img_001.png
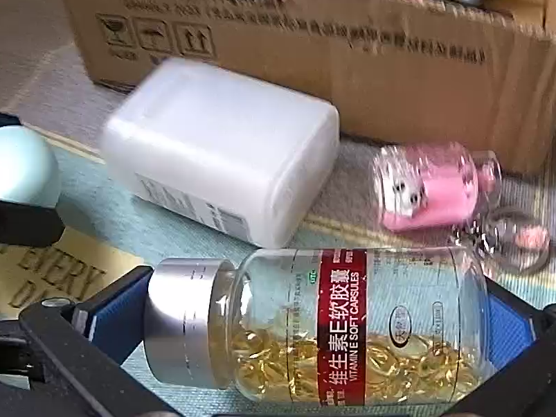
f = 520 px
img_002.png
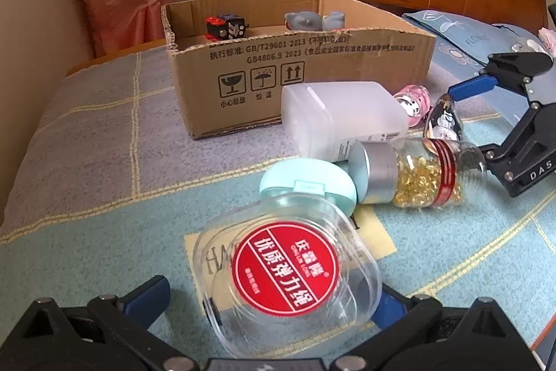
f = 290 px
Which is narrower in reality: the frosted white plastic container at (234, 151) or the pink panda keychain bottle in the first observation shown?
the pink panda keychain bottle
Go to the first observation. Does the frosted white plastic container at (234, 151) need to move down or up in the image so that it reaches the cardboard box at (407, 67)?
up
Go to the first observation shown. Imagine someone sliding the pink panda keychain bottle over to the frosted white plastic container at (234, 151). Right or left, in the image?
left
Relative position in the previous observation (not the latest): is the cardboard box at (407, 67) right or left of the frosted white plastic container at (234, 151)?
right
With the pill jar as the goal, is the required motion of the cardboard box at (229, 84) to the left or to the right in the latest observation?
right
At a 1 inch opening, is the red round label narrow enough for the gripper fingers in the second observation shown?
nope
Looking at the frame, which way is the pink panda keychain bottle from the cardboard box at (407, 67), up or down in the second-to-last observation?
down
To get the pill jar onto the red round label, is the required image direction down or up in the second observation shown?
down
